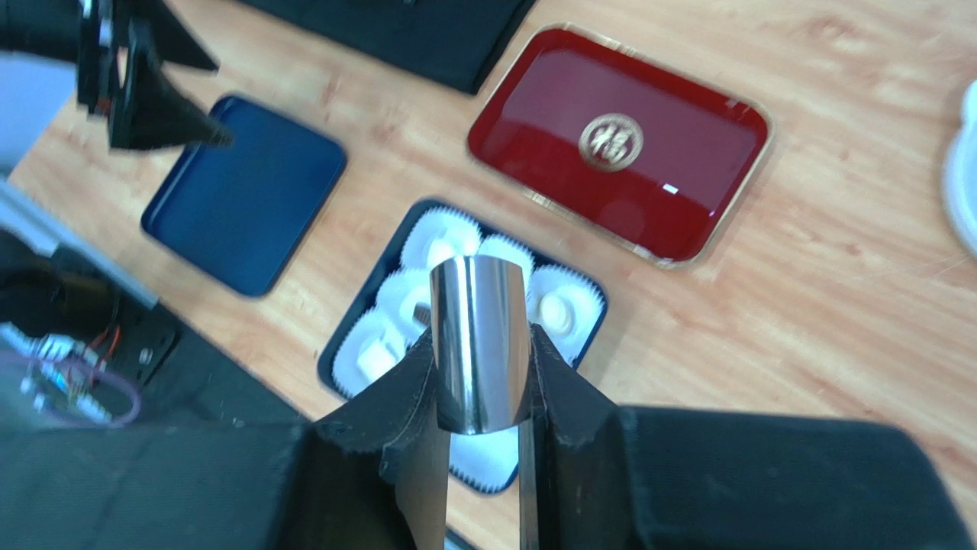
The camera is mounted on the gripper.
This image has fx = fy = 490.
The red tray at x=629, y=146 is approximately 16.0 centimeters in width.
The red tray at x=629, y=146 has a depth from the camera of 45.3 centimeters.
